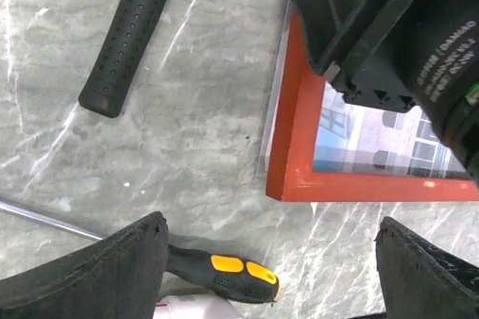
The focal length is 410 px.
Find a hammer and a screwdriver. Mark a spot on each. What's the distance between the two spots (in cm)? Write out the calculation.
Hammer: at (133, 25), depth ≈ 20.8 cm
Screwdriver: at (220, 276), depth ≈ 26.4 cm
Offset across the image ≈ 14.7 cm
Depth offset = 26.4 - 20.8 = 5.6 cm
Total distance = sqrt(offset across the image^2 + depth offset^2) = sqrt(14.7^2 + 5.6^2) = 15.7 cm
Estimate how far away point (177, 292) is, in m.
0.28
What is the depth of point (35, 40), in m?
0.20
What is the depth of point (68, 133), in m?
0.22
